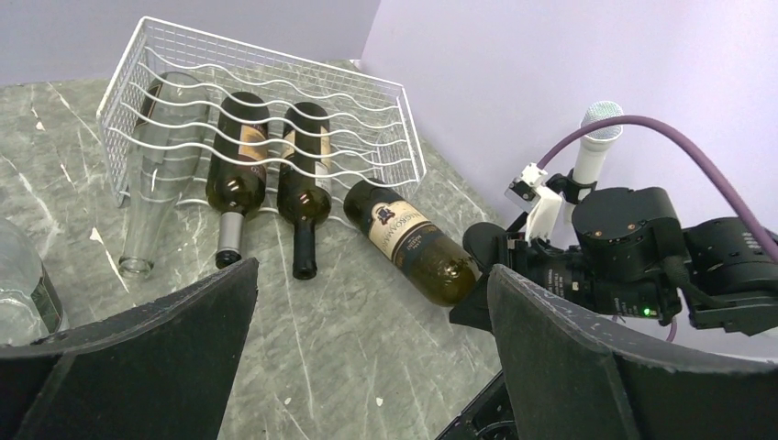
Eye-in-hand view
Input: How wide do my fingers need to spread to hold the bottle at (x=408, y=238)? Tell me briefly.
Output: The true width of the bottle at (x=408, y=238) is 6.8 cm.
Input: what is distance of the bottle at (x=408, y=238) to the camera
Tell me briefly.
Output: The range from the camera to the bottle at (x=408, y=238) is 47.4 cm.
